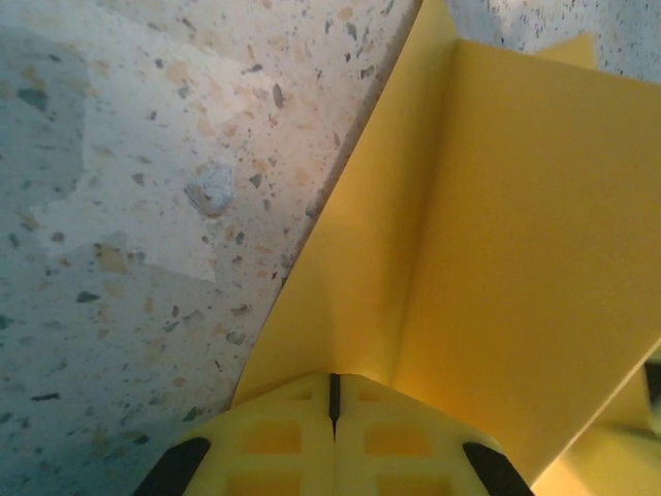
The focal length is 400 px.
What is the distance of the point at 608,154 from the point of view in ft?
0.23

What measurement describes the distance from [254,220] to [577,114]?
0.06 meters

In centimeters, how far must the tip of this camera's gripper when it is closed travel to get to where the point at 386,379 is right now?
2.1

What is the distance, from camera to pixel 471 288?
3.62 inches

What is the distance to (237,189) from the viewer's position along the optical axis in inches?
2.70

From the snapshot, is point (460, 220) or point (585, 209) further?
point (460, 220)

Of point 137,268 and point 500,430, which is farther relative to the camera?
point 500,430

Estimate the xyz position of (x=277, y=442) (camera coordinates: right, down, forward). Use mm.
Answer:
(-9, 35, 71)

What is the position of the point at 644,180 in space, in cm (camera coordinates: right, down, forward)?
(5.2, -1.1, 6.6)

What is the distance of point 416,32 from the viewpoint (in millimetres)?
86

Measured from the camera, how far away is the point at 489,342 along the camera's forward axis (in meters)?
0.09

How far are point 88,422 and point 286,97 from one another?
0.06m

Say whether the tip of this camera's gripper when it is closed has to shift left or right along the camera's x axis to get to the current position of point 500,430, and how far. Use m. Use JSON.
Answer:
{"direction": "right", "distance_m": 0.035}

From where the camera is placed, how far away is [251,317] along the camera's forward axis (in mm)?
77

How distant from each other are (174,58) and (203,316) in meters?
0.04

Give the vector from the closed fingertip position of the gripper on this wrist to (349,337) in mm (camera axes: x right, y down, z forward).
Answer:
(3, -13, 0)

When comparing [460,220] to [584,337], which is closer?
[584,337]

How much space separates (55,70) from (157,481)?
5.4cm

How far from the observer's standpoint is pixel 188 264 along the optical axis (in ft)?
0.22

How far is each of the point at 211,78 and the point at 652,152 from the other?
0.07 meters

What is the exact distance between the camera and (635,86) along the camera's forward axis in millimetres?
67

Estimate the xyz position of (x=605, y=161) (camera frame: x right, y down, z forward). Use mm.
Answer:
(48, -15, 70)

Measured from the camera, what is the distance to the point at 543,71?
78 millimetres

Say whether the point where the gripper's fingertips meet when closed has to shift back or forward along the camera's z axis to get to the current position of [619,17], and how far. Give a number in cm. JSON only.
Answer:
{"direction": "forward", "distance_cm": 6.6}

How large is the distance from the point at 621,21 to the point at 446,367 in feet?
0.54
